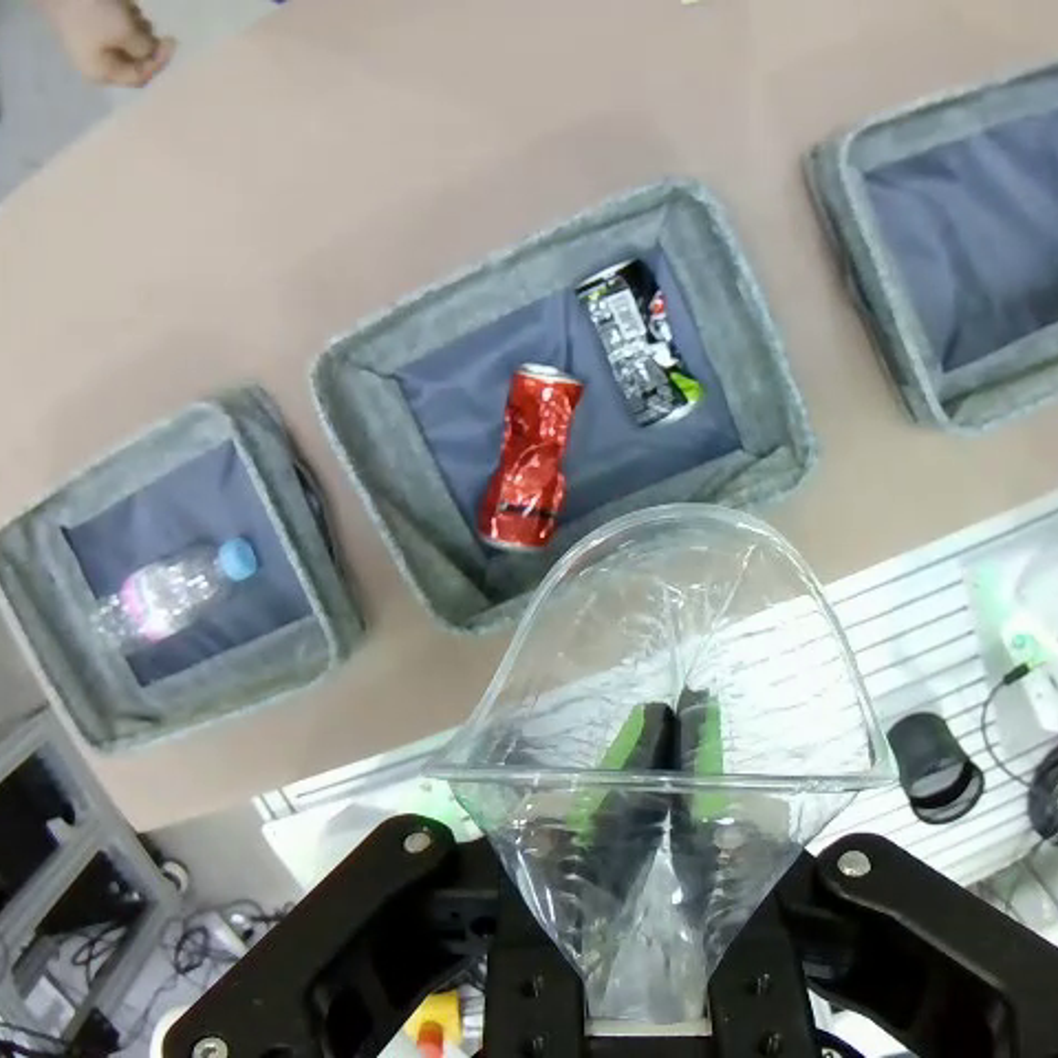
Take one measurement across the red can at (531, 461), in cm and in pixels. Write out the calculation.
Actual size: about 12.5 cm
Edge pixels: (510, 547), (554, 370)
Size in the image = sqrt((554 - 510)^2 + (547 - 370)^2) = 182 px
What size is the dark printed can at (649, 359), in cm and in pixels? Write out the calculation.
Actual size: about 10.8 cm
Edge pixels: (609, 270), (676, 419)
Size in the image = sqrt((676 - 609)^2 + (419 - 270)^2) = 163 px
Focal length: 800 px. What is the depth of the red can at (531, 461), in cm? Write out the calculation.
Depth = focal length * actual size / size in the image = 800 * 12.5 / 182 = 54.9 cm
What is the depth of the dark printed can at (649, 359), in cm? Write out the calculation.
Depth = focal length * actual size / size in the image = 800 * 10.8 / 163 = 53.0 cm
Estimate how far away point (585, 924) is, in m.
0.091
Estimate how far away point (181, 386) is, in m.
0.566
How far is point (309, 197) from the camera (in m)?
0.528
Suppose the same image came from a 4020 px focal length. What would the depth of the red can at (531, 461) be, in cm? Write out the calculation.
Depth = focal length * actual size / size in the image = 4020 * 12.5 / 182 = 276.1 cm
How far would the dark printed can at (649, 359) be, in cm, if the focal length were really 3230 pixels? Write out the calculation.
Depth = focal length * actual size / size in the image = 3230 * 10.8 / 163 = 214.0 cm
